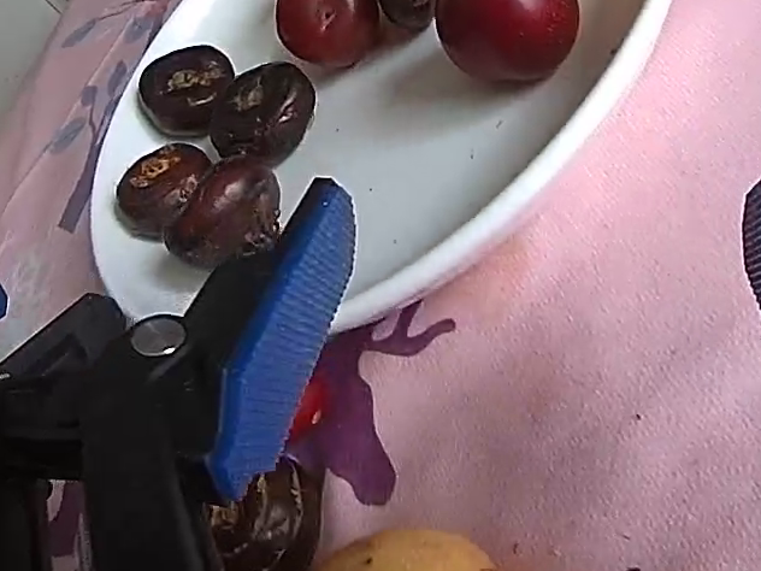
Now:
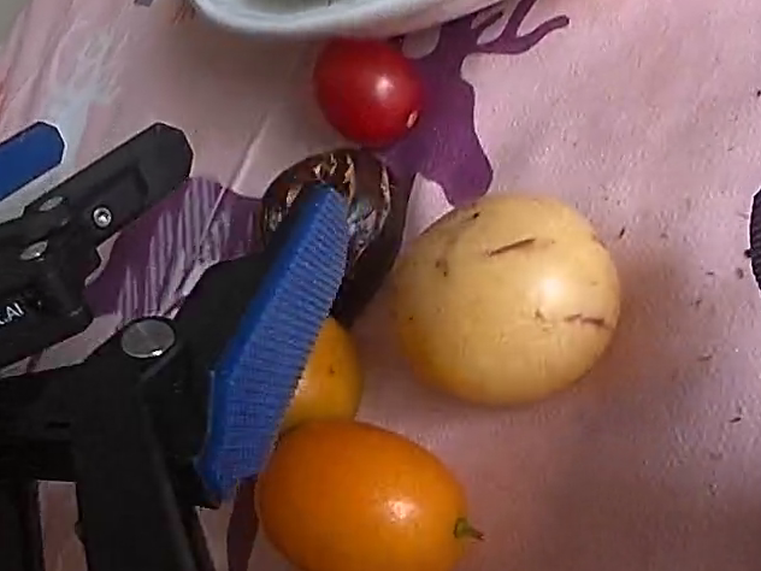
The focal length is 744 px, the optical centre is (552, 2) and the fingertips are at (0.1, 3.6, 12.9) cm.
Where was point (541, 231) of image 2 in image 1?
out of view
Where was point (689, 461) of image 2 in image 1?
out of view
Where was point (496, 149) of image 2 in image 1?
[397, 454]
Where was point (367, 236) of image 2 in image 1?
[286, 538]
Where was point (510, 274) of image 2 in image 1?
out of view
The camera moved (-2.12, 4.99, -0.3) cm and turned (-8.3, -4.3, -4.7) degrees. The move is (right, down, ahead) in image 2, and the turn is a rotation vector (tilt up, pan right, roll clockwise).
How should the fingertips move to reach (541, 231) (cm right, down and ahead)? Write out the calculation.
Same point in image 1: out of view, so can't triangulate
Depth by eye ≈ 13.0 cm
Right of the camera = (x − centre x) × depth ÷ focal length = (541 − 552) × 13.0 ÷ 744 = -0.2 cm
Down from the camera = (y − centre y) × depth ÷ focal length = (231 − 2) × 13.0 ÷ 744 = 4.0 cm
From the fingertips = (right, down, depth) − fingertips = (-0.2, 4.0, 13.0) − (0.1, 3.6, 12.9) = (-0.3, 0.4, 0.1) cm
Between the fingers? yes
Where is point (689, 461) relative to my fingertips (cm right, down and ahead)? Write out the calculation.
Same point in image 1: out of view, so can't triangulate
Depth by eye ≈ 11.1 cm
Right of the camera ≈ 2.4 cm
Down from the camera ≈ 8.1 cm
From the fingertips = (right, down, depth) − fingertips = (2.4, 8.1, 11.1) − (0.1, 3.6, 12.9) = (2.3, 4.5, -1.8) cm
Between the fingers? no
